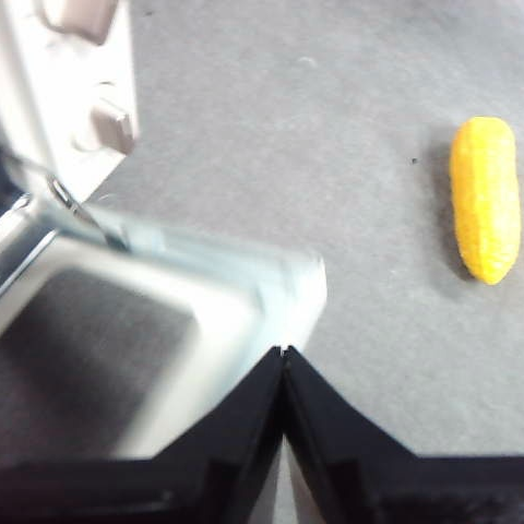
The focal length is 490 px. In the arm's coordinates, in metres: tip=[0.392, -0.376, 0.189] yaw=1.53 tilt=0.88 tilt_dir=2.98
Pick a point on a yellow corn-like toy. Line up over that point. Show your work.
Yellow corn-like toy: at (484, 195)
Where the gripper would land: (240, 468)
Error right in the picture ≈ 0.157 m
Error up in the picture ≈ 0.172 m
Picture right, in the arm's axes = (cos(yaw), sin(yaw)) = (cos(1.53), sin(1.53)) = (0.041, 0.999)
Picture up, in the arm's axes = (-sin(yaw), cos(yaw)) = (-0.999, 0.041)
Move = error right * picture right + error up * picture up = 0.157 * (0.041, 0.999) + 0.172 * (-0.999, 0.041) = (-0.165, 0.164) m
Target = tip + move = (0.392, -0.376) + (-0.165, 0.164) = (0.227, -0.212) m
Distance to move = sqrt((-0.165)^2 + 0.164^2) = 0.233 m
Lined up already (within 0.02 m)? 0.233 >= 0.02, so no
